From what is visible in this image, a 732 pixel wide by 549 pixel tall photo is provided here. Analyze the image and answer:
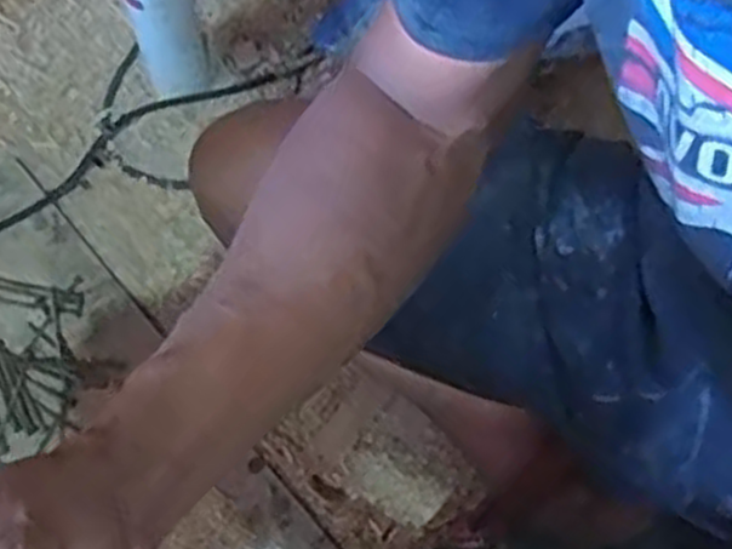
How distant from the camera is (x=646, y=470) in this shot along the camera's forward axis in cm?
54.3

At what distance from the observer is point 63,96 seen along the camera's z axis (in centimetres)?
86.8

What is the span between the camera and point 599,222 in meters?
0.577

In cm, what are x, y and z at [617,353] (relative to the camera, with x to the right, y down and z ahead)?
(14.3, 4.6, 55.7)

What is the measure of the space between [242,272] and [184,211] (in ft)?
1.364

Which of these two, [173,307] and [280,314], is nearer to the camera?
[280,314]

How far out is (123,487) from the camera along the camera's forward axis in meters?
0.344

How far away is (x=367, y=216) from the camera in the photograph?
445mm

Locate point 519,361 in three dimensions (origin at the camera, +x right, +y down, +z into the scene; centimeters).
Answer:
(9.6, 5.6, 61.1)

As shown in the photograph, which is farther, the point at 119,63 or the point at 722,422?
the point at 119,63

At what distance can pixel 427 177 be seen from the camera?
1.494 ft

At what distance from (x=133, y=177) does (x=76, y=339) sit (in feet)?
0.522

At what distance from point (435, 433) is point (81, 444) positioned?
43.8 cm

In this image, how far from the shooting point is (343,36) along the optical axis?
0.860 meters

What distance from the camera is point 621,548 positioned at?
24.90 inches

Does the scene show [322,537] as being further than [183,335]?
Yes

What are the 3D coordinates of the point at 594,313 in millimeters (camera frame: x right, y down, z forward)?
(133, 24, 575)

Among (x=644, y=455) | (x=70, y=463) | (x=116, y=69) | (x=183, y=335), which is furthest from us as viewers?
(x=116, y=69)

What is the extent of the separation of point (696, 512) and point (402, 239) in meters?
0.215

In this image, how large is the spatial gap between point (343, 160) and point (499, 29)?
8.9 cm

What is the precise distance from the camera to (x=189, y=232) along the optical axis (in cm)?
81.2

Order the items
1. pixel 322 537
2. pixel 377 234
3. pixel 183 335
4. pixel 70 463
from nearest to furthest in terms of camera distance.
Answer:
1. pixel 70 463
2. pixel 183 335
3. pixel 377 234
4. pixel 322 537

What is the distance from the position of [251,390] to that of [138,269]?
1.377 feet
